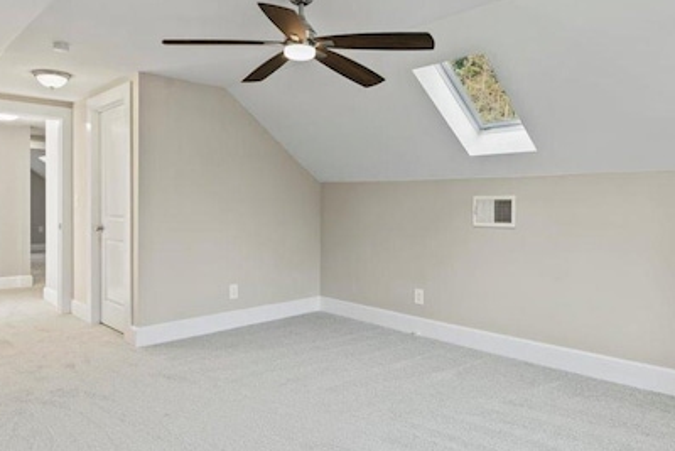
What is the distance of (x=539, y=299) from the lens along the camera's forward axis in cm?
395

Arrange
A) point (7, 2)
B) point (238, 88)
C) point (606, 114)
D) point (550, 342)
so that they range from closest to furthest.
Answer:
point (7, 2) → point (606, 114) → point (550, 342) → point (238, 88)

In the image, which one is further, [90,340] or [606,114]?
[90,340]

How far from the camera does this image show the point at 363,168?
195 inches

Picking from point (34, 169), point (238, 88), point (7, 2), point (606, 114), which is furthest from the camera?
point (34, 169)

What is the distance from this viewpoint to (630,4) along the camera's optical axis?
8.31 feet

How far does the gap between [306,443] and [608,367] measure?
2.21 m

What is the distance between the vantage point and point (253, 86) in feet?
14.5

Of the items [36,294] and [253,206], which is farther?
[36,294]

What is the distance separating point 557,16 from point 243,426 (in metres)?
2.71

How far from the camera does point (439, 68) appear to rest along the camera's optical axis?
3.68 meters

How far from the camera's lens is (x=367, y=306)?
5151 millimetres

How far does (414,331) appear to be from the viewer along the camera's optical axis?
15.4 ft

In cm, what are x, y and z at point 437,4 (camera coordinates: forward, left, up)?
(281, -54, 121)

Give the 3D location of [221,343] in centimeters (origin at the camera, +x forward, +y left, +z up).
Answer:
(427, 97, -98)

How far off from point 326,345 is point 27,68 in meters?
3.20

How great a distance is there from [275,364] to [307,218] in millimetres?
2036

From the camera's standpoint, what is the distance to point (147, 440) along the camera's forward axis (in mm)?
2553

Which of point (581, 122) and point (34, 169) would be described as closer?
point (581, 122)

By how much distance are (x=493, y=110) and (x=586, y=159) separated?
28.9 inches

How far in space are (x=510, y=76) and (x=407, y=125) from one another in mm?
1005

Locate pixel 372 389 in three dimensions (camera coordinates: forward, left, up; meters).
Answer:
(3.36, -0.21, -1.04)

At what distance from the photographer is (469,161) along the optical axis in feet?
13.6
